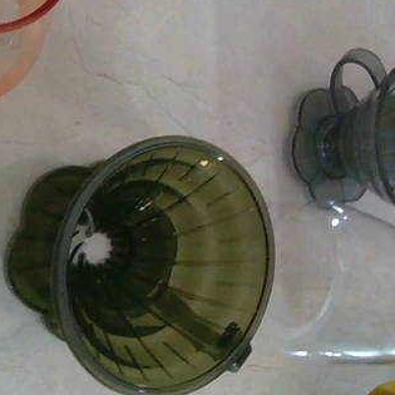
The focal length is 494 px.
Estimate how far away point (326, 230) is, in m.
0.39
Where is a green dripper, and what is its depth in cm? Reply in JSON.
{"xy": [162, 266], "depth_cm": 25.5}
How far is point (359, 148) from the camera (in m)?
0.34
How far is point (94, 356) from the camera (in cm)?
18.0
